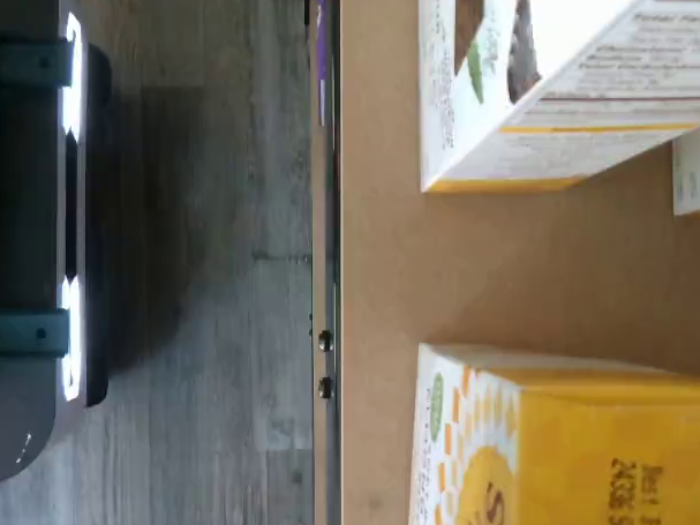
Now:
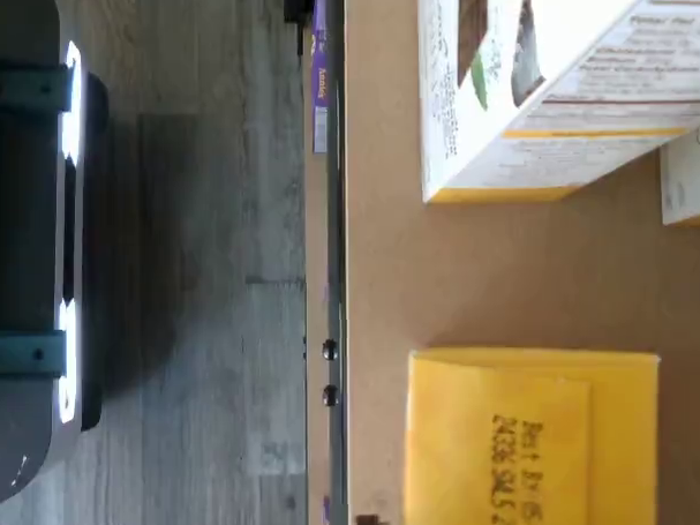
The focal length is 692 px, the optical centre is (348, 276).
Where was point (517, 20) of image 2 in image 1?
[513, 8]
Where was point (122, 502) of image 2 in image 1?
[130, 476]
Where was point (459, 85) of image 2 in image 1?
[456, 74]
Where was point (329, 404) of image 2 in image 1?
[324, 396]
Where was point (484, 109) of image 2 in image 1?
[480, 102]
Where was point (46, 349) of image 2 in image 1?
[49, 328]
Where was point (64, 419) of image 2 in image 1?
[68, 397]
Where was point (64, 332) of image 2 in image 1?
[66, 311]
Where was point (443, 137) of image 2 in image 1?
[440, 127]
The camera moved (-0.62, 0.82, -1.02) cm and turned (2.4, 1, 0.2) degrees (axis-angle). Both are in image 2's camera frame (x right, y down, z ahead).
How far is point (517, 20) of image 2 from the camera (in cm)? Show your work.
In image 1: (513, 8)
Lens distortion: small
With the camera's turn undone = (513, 8) rotated by (-2.4, -1, -0.2) degrees = (497, 41)
Disparity in y = 41 - 20 = 21 px
Pixels from centre = 41 - 276 = -235 px
Depth = (focal length * move down - pixels from centre * move ahead) / disparity = (692 * 0.82 - (-235) * (-1.02)) / 21 = (567.44 - 239.7) / 21 = 327.74 / 21 = 15.6 cm
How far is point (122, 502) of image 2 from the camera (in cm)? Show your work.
In image 1: (130, 476)
Lens distortion: small
With the camera's turn undone = (130, 476) rotated by (-2.4, -1, -0.2) degrees = (114, 510)
Disparity in x = 114 - 122 = -8 px, too small to triangulate
Estimated depth ~ 93.7 cm
